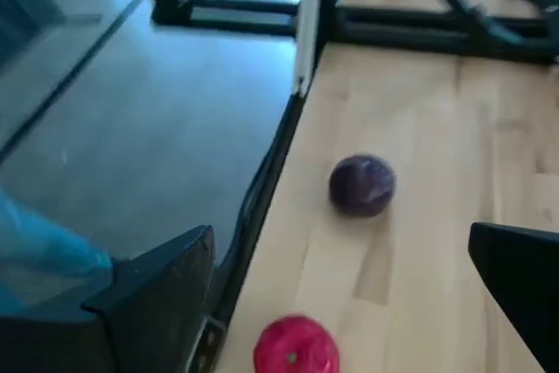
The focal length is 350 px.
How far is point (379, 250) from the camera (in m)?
0.340
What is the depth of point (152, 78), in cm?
185.3
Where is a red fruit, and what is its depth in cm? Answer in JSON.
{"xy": [296, 349], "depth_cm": 24.7}
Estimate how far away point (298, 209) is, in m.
0.370
